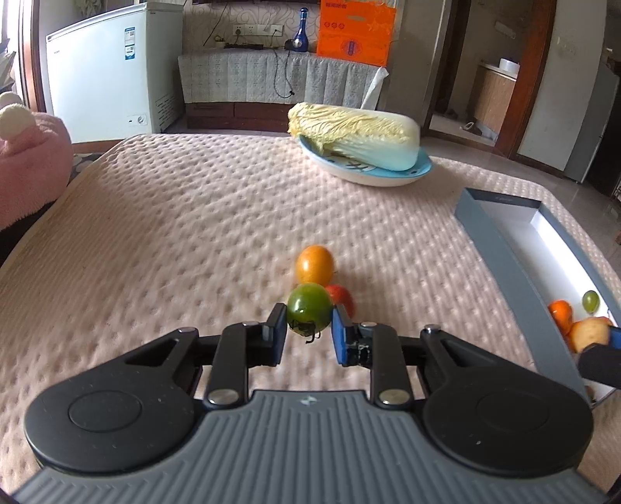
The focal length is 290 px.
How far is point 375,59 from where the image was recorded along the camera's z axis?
53.34 inches

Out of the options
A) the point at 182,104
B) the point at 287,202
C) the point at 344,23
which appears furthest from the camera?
the point at 182,104

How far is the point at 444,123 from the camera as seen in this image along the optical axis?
249.5 cm

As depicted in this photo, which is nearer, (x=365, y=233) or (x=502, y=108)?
(x=365, y=233)

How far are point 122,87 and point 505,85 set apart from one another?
10.753 ft

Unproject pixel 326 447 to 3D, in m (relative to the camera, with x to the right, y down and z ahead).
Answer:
(0.003, 0.040, 0.046)

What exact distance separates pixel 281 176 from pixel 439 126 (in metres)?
2.53

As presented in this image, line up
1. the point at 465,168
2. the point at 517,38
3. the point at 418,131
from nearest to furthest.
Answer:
the point at 418,131 → the point at 465,168 → the point at 517,38

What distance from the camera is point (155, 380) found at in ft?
0.20

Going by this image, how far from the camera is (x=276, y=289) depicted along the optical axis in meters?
0.23

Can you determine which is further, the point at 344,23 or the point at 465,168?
the point at 344,23

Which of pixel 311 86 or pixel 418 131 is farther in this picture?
pixel 311 86

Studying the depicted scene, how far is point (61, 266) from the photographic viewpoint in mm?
212

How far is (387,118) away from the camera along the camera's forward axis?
1.216 feet

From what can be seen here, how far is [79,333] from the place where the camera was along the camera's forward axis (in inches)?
6.64

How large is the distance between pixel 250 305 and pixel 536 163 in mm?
3065

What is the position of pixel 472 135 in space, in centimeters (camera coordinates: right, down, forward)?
(162.0, -106.9, 241.4)

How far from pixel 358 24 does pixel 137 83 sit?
1242 millimetres

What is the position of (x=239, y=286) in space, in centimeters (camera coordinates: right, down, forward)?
(-5.7, 3.6, 23.2)

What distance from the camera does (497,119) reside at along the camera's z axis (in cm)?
235.0

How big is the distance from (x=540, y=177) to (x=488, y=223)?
2.68m

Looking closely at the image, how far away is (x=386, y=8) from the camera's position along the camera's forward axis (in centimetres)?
110.4

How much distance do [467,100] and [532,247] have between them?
135.62 inches
